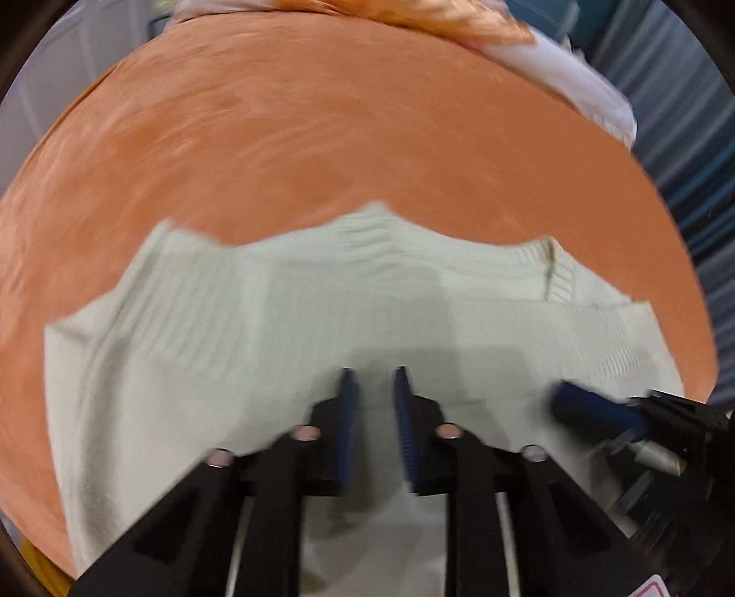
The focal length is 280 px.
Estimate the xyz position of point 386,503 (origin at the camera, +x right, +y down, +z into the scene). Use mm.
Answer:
(6, 78, 93)

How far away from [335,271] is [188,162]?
7.30 inches

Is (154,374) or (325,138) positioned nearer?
(154,374)

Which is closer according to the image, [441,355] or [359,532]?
[359,532]

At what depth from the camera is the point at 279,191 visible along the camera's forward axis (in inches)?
7.32

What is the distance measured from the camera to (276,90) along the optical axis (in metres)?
0.235

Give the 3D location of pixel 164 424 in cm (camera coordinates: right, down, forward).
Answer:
(-8.3, 4.7, 8.4)

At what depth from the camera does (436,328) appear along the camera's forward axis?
0.127 meters

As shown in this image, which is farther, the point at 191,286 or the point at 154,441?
the point at 191,286

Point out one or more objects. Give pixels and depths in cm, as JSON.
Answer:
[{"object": "cream knitted sweater", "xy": [285, 321], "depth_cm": 11.3}, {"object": "orange bed cover", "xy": [321, 128], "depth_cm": 22.0}]

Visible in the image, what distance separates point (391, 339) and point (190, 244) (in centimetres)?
10.7

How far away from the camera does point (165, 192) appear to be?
0.166 meters

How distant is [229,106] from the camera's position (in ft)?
0.702

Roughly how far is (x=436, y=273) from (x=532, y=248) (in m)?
0.076

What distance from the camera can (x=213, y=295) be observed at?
0.108 meters

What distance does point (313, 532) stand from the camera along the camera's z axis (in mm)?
82

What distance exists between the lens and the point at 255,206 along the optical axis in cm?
17.8

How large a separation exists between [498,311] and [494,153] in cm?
22.4
